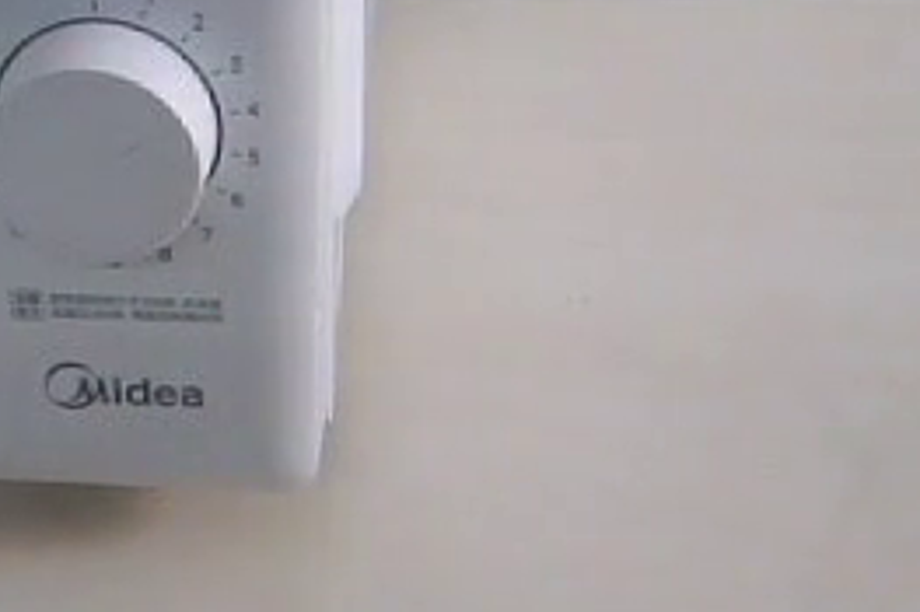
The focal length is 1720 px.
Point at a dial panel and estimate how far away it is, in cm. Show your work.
Position in the image: (103, 145)
Edges: (86, 262), (115, 26)
Size in the image = sqrt((115 - 86)^2 + (262 - 26)^2) = 238 px
Real size ≈ 4.8 cm
Distance from the camera = focal length * real size / size in the image = 1720 * 4.8 / 238 = 34.7 cm
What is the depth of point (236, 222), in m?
0.347
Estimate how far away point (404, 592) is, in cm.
38.7
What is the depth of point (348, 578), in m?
0.392
